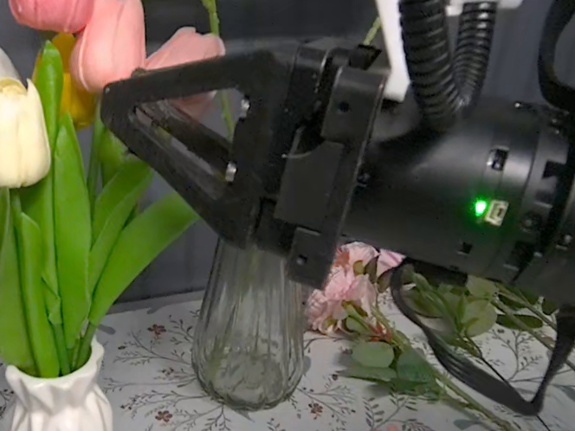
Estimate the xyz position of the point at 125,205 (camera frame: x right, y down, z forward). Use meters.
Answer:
(-0.073, -0.004, 0.255)

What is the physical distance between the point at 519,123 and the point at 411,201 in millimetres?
37

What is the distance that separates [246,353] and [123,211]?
0.274 metres

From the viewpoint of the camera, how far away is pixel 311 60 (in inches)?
7.63

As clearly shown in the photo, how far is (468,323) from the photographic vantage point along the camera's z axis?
0.653 m

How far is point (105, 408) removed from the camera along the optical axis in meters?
0.297

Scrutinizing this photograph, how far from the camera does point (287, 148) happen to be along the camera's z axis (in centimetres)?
19.6

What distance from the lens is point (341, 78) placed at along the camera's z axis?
0.569 ft

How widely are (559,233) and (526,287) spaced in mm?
20

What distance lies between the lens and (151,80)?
20.6 cm

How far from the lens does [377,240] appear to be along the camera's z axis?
0.208 metres

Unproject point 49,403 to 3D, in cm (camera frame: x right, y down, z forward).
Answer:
(-11.5, 8.7, 26.3)

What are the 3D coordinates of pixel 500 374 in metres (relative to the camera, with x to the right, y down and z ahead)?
(0.192, 0.144, 0.627)

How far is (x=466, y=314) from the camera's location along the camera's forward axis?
67.0cm

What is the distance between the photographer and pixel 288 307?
20.07 inches
